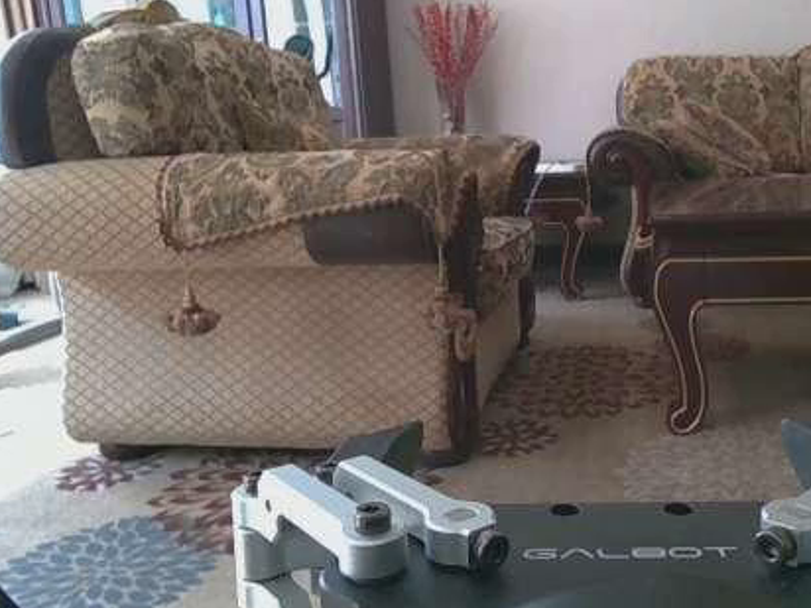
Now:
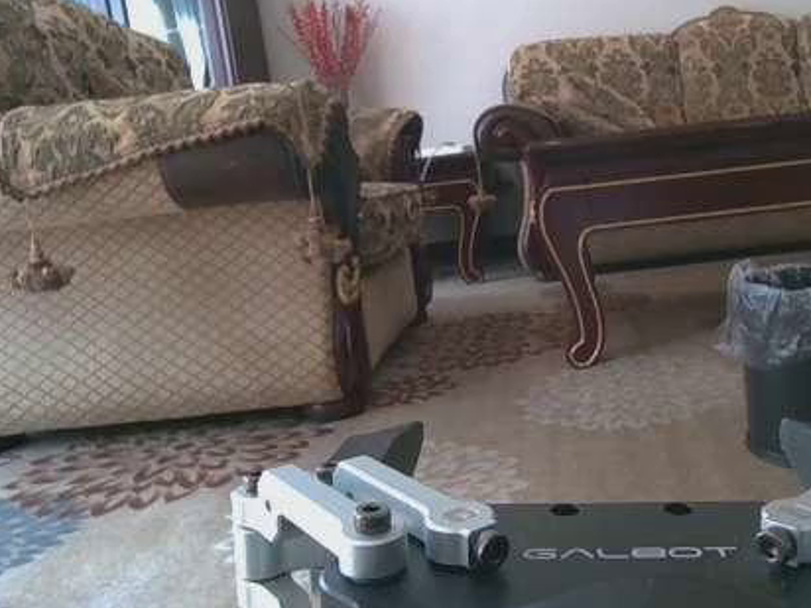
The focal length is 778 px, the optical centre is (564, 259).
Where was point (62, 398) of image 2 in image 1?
[200, 421]
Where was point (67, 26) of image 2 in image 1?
[222, 60]
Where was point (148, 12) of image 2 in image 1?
[283, 6]
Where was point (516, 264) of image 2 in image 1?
[616, 281]
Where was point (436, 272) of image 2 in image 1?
[537, 283]
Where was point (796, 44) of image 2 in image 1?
out of view
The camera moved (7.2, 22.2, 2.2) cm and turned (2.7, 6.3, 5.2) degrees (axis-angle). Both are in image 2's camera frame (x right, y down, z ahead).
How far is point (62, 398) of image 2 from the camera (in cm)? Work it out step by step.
Match in image 1: (200, 421)
Lens distortion: small
With the camera's turn undone = (200, 421) rotated by (-2.7, -6.3, -5.2) degrees = (104, 510)
Parallax in y = 510 − 398 = 112 px
Pixels from centre = 510 − 259 = 251 px
Depth = (focal length × move down − pixels from centre × move ahead) ÷ parallax = (778 × 22.2 − 251 × 2.2) ÷ 112 = (17271.6 − 552.2) ÷ 112 = 16719.4 ÷ 112 = 149.3 cm
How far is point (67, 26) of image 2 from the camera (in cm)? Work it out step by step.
Match in image 1: (222, 60)
Lens distortion: small
With the camera's turn undone = (222, 60) rotated by (-2.7, -6.3, -5.2) degrees = (102, 125)
Parallax in y = 125 − 26 = 99 px
Pixels from centre = 125 − 259 = -134 px
Depth = (focal length × move down − pixels from centre × move ahead) ÷ parallax = (778 × 22.2 − (-134) × 2.2) ÷ 99 = (17271.6 − (-294.8)) ÷ 99 = 17566.4 ÷ 99 = 177.4 cm
